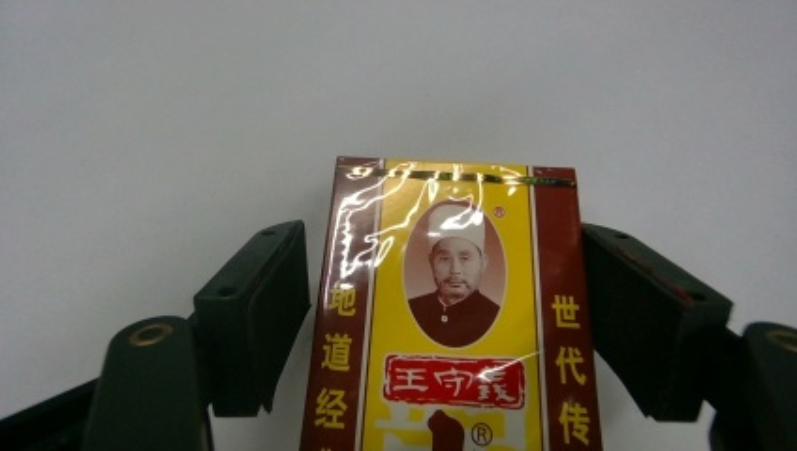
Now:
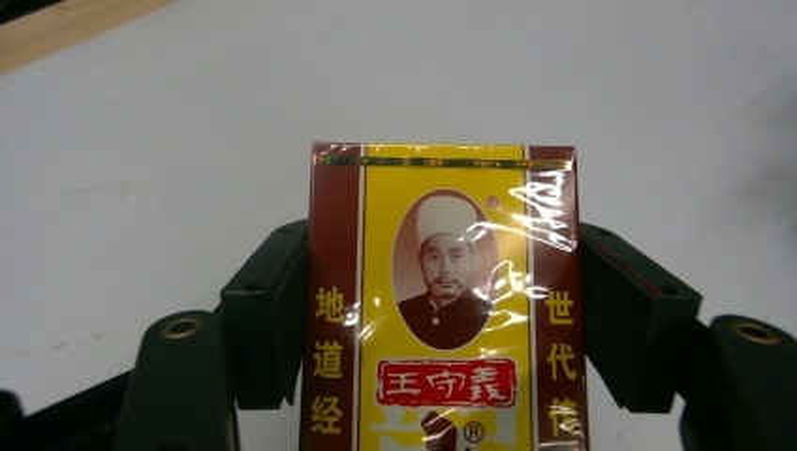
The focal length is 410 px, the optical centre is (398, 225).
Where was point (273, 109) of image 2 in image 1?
[190, 25]
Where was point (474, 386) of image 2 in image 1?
moved
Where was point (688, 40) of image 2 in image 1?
out of view
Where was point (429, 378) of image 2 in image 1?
moved
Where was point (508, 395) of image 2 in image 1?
moved
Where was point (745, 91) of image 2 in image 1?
out of view
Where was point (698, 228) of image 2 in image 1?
out of view
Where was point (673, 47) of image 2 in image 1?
out of view
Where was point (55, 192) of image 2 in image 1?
out of view
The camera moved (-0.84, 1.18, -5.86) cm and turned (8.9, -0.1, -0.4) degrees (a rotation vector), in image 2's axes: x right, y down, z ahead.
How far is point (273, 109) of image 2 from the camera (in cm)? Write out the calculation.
Match in image 1: (190, 25)
Lens distortion: small
Corrected for the turn = (190, 25) rotated by (-8.9, 0.1, 0.4) degrees = (204, 98)
Disparity in x = 204 - 273 = -69 px
Pixels from centre = 204 - 398 = -194 px
Depth = (focal length * move right - pixels from centre * move ahead) / disparity = (410 * (-0.84) - (-194) * (-5.86)) / (-69) = (-344.4 - 1136.84) / (-69) = -1481.24 / (-69) = 21.5 cm
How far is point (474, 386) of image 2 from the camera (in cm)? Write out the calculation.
Match in image 1: it moved, so can't triangulate
Depth ≈ 7.9 cm
